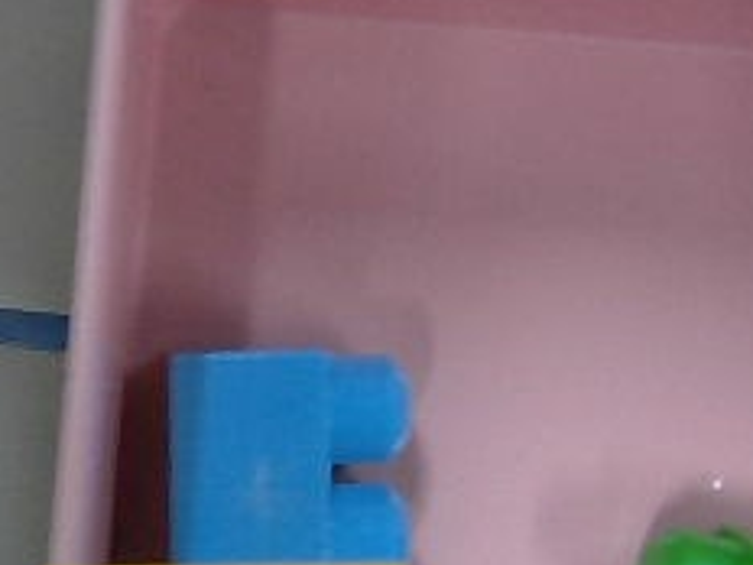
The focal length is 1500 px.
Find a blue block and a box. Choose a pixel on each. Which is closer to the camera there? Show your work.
Blue block: pixel (271, 423), depth ≈ 32.4 cm
Box: pixel (631, 163), depth ≈ 36.0 cm
Compare the depths: 32.4 < 36.0
Closer: blue block
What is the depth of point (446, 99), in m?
0.356
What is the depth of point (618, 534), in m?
0.367
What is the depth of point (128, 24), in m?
0.257
